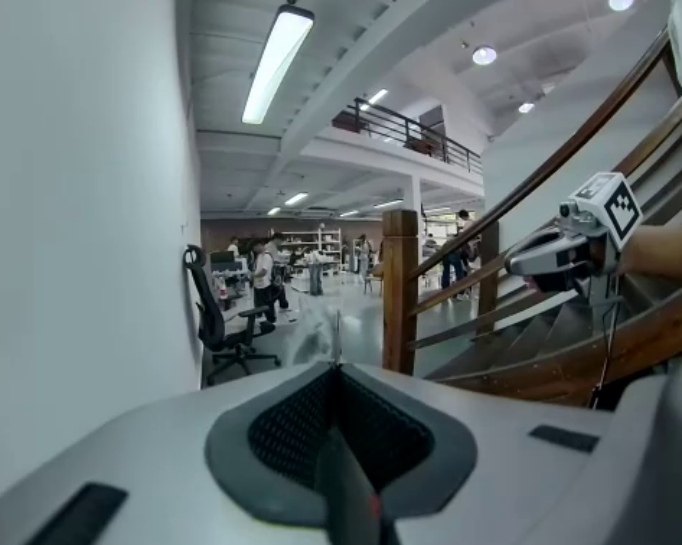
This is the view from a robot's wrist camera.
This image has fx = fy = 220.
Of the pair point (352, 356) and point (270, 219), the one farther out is point (270, 219).
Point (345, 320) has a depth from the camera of 3.13 m.
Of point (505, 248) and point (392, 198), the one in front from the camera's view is point (505, 248).
